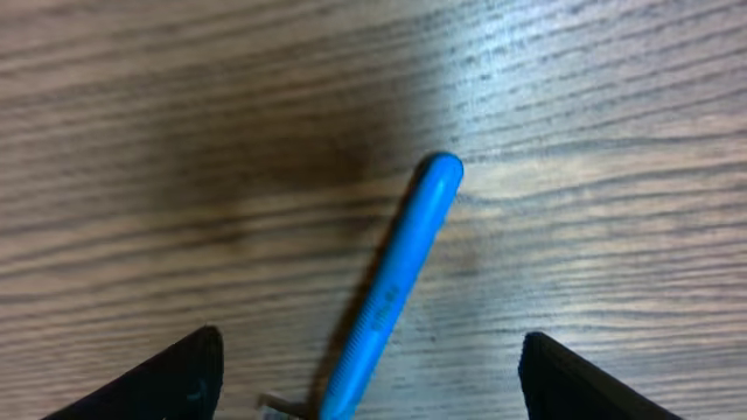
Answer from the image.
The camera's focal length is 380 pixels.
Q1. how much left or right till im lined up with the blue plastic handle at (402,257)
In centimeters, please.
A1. 0.9 cm right.

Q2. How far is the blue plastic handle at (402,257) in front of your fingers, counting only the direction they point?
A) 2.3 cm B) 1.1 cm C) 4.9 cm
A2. A

